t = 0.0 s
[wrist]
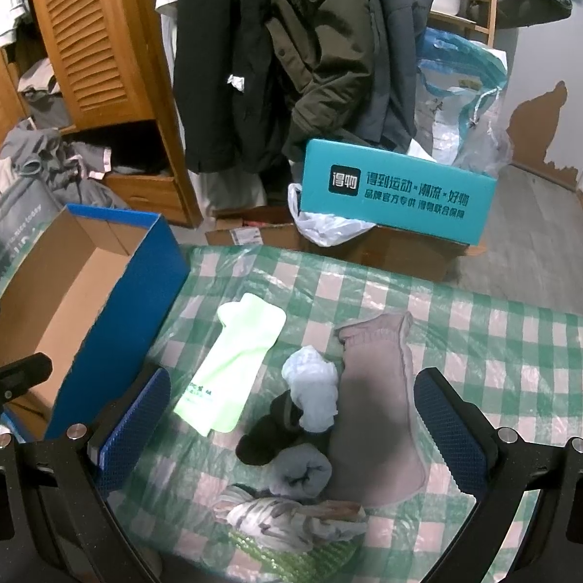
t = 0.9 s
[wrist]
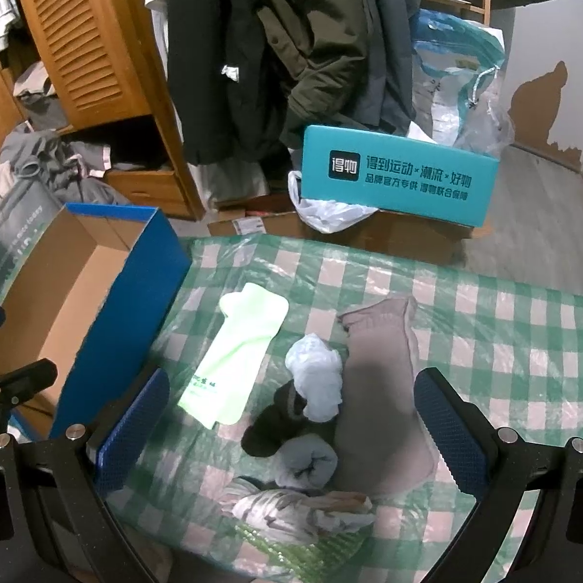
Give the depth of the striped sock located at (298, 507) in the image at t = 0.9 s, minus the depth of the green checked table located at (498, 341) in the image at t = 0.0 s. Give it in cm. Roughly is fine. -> -14 centimeters
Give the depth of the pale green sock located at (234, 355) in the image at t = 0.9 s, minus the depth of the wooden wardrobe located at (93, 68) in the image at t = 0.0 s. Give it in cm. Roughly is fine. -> -20 centimeters
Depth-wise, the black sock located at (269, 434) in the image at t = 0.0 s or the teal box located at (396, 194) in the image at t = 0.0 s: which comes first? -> the black sock
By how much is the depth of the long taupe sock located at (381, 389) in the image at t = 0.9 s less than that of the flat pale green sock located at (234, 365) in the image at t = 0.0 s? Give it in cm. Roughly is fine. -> 7 centimeters
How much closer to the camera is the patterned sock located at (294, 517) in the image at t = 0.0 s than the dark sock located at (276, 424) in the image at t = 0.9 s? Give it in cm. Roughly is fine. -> 8 centimeters
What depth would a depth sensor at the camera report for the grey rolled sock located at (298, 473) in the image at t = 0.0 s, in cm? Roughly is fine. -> 23 centimeters
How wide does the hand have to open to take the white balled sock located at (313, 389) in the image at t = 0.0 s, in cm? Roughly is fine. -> 5 centimeters
